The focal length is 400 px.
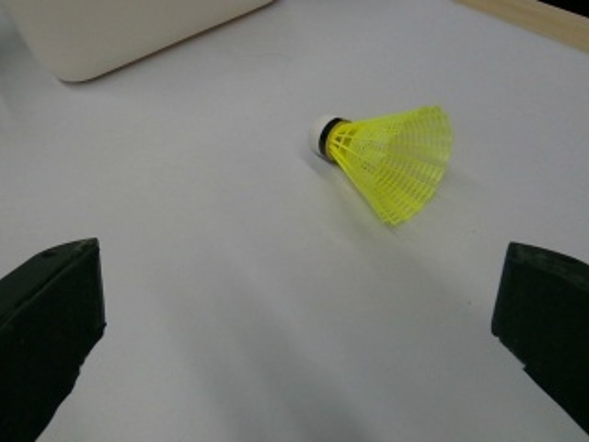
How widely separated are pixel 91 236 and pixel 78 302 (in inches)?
6.95

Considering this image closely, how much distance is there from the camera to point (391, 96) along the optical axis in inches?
11.97

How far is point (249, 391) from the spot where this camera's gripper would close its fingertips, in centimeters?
9.9

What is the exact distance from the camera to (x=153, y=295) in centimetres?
20.9

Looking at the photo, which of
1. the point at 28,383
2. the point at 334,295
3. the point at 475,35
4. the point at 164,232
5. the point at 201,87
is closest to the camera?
the point at 28,383

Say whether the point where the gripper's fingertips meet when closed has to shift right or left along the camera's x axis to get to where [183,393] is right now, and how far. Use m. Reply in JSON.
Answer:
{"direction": "left", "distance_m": 0.049}

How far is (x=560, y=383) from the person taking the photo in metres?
0.077

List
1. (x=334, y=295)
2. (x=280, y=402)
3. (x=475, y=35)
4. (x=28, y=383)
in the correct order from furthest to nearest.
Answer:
(x=475, y=35), (x=334, y=295), (x=280, y=402), (x=28, y=383)

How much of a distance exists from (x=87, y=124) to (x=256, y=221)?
0.168 meters

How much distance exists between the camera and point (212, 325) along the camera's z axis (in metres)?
0.199

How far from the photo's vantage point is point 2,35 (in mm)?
377

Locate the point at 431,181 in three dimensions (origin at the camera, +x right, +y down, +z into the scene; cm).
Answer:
(8.1, -2.3, 24.6)

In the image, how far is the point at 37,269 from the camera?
0.071m

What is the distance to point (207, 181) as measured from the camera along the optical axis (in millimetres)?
257

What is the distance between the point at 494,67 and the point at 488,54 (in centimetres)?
1.8

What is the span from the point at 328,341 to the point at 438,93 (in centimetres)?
21.0

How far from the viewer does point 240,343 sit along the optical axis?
193 mm

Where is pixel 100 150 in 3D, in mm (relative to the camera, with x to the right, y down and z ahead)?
(-141, -51, 278)

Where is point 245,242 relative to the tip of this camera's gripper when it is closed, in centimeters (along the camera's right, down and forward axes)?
(-2.6, 0.6, 11.5)

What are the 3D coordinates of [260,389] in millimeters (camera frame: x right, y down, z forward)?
(-16, 76, 180)

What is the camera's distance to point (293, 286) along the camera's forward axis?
21.1cm

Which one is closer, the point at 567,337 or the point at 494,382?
the point at 567,337

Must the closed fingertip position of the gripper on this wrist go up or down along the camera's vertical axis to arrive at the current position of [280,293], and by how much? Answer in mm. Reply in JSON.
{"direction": "down", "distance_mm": 31}

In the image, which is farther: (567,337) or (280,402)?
(280,402)

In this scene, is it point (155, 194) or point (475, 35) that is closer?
point (155, 194)

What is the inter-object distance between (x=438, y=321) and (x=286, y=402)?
0.082 m

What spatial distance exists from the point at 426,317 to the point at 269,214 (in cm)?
10.1
